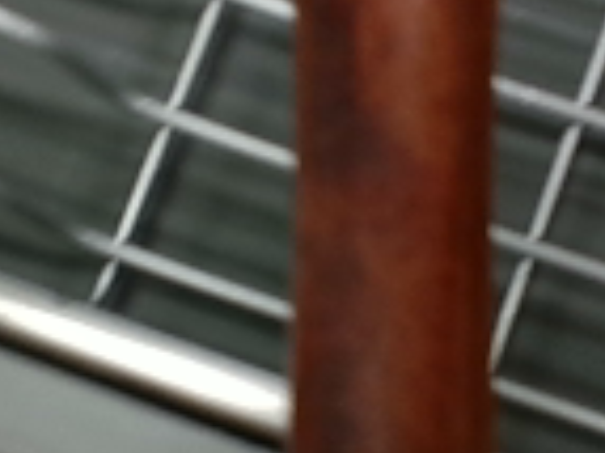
depth from camera for pixel <44, 150>
I need it in cm. -> approx. 29.9cm
how far is it pixel <179, 336> to pixel <90, 137>
I need it in cm. -> approx. 5.1cm
What is the depth value of pixel <90, 137> in cm? -> approx. 29.9cm
